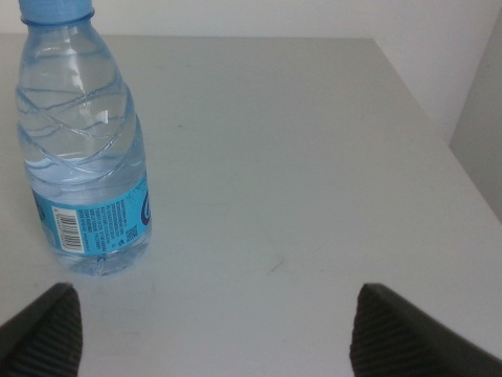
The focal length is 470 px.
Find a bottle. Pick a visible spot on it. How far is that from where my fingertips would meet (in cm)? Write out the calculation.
Where the fingertips would meet: pixel (217, 318), depth ≈ 11.9 cm
Bottle: pixel (80, 126), depth ≈ 22.6 cm
Forward = object depth − fingertip depth = 22.6 − 11.9 = 10.7 cm
Right of the fingertips ≈ -5.9 cm
Down from the fingertips ≈ -6.3 cm
Straight-line distance = √(forward² + right² + down²) = √(10.7² + (-5.9)² + (-6.3)²) = 13.7 cm
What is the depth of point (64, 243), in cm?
26.5
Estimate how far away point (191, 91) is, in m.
0.487
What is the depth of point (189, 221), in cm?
32.8
